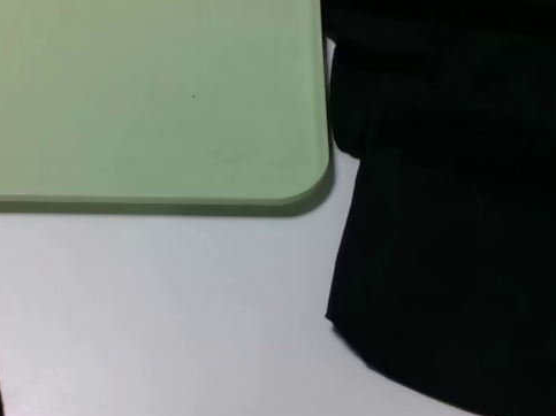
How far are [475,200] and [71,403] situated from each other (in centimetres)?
24.0

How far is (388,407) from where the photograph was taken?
0.34m

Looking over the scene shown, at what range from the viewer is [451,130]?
0.42m

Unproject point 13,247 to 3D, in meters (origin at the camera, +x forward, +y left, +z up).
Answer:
(0.376, 0.143, -0.021)

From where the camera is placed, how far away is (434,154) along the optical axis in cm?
41.7

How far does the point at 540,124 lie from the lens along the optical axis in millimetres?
427

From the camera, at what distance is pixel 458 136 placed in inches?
16.65

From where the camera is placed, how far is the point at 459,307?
0.37 m

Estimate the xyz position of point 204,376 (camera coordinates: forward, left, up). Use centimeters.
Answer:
(34.4, 3.6, -8.3)

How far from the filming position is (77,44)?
17.86 inches

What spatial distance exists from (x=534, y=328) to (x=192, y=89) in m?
0.24

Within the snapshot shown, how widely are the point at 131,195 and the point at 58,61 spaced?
121mm

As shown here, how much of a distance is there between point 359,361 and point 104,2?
295 millimetres

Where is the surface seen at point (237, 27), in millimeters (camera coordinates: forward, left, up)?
(468, 27, 122)

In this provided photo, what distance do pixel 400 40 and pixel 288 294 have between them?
0.20 metres

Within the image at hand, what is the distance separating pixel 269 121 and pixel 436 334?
16.0cm

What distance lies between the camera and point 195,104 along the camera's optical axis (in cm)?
43.2

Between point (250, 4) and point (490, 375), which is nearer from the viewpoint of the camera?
point (490, 375)

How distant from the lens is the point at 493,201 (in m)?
0.40
